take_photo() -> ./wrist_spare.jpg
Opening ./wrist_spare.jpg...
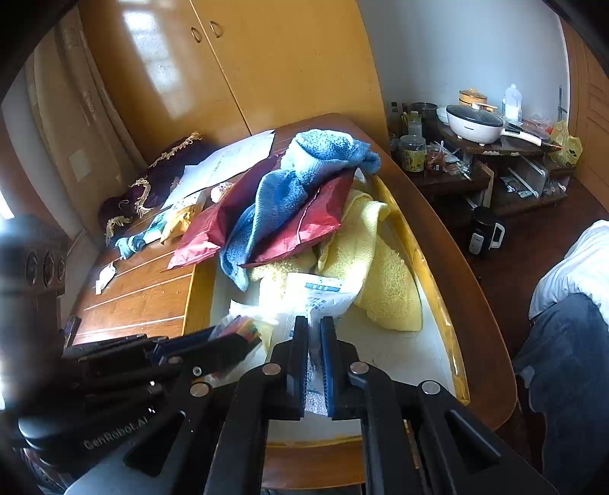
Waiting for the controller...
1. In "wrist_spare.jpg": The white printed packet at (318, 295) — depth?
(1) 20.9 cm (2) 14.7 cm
(2)
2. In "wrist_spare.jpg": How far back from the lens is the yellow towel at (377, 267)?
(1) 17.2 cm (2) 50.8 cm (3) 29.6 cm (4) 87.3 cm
(1)
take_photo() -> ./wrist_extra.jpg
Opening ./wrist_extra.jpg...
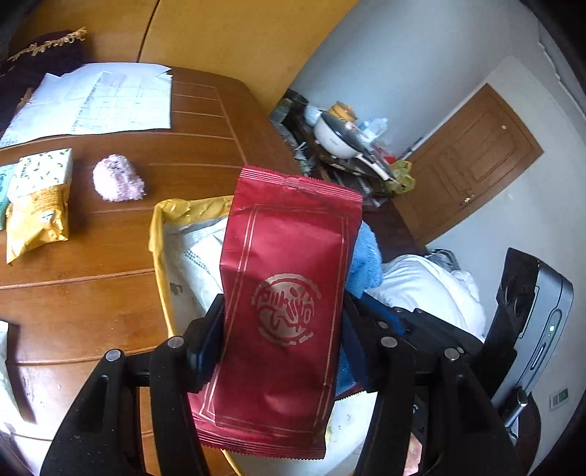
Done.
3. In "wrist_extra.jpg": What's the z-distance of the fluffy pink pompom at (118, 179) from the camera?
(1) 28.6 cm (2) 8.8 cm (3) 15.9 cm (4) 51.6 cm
(3)
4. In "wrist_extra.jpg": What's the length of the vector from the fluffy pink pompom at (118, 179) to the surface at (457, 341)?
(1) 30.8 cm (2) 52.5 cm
(1)
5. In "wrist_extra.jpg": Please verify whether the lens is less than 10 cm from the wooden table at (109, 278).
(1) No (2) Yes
(1)
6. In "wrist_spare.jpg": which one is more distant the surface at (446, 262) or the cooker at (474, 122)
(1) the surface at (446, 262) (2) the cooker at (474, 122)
(2)
